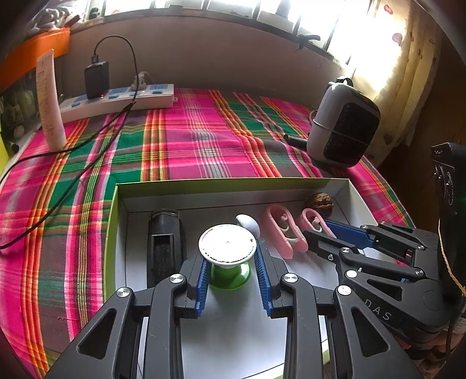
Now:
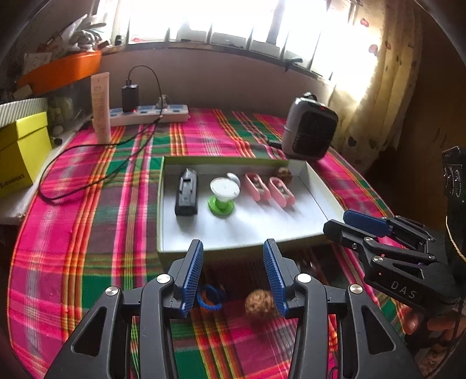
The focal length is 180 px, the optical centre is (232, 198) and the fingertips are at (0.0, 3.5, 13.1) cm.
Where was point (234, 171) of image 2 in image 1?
[246, 202]
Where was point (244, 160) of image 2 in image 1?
[265, 182]
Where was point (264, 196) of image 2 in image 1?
[296, 247]
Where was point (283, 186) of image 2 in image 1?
[321, 222]
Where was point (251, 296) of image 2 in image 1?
out of view
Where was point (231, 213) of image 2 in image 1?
[243, 283]
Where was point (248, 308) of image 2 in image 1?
out of view
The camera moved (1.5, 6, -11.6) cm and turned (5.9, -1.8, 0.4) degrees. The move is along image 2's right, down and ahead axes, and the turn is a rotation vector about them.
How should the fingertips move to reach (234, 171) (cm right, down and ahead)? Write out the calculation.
Same point in image 1: (246, 202)
Lens distortion: small
Without the rotation = (246, 202) rotated by (-5.9, 1.8, -0.4) degrees = (252, 221)
Disparity in y = 221 - 171 = 50 px
Pixels from centre = 221 - 198 = 23 px
Depth = (focal length * move down - pixels from centre * move ahead) / disparity = (180 * 6 - 23 * (-11.6)) / 50 = (1080 - (-266.8)) / 50 = 1346.8 / 50 = 26.9 cm
Right of the camera = (x - centre x) * depth / focal length = (234 - 232) * 26.9 / 180 = 0.3 cm
Down from the camera = (y - centre y) * depth / focal length = (171 - 198) * 26.9 / 180 = -4.0 cm
Offset = (right, down, depth) - fingertips = (0.3, -4.0, 26.9) - (0.0, 3.5, 13.1) = (0.3, -7.5, 13.8) cm
Between the fingers? no
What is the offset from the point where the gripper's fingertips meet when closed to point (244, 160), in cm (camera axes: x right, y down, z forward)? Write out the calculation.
Same point in image 1: (265, 182)
Lens distortion: small
Without the rotation = (265, 182) rotated by (-5.9, 1.8, -0.4) degrees = (271, 200)
Disparity in y = 200 - 160 = 40 px
Pixels from centre = 200 - 198 = 2 px
Depth = (focal length * move down - pixels from centre * move ahead) / disparity = (180 * 6 - 2 * (-11.6)) / 40 = (1080 - (-23.2)) / 40 = 1103.2 / 40 = 27.6 cm
Right of the camera = (x - centre x) * depth / focal length = (244 - 232) * 27.6 / 180 = 1.8 cm
Down from the camera = (y - centre y) * depth / focal length = (160 - 198) * 27.6 / 180 = -5.8 cm
Offset = (right, down, depth) - fingertips = (1.8, -5.8, 27.6) - (0.0, 3.5, 13.1) = (1.8, -9.3, 14.5) cm
Between the fingers? no
